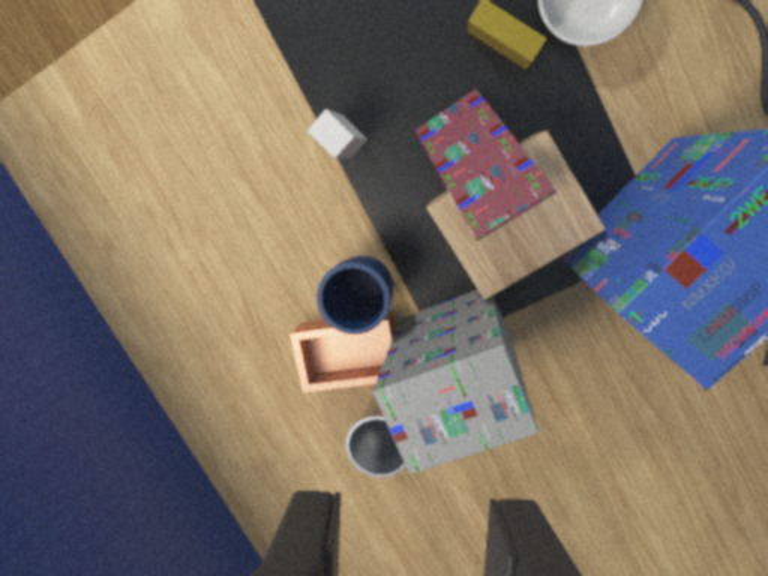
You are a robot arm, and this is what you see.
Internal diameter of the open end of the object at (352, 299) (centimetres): 6.0
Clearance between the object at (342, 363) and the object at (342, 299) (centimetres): 0.7
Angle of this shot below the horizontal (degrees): 75
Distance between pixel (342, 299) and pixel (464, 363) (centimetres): 20.7
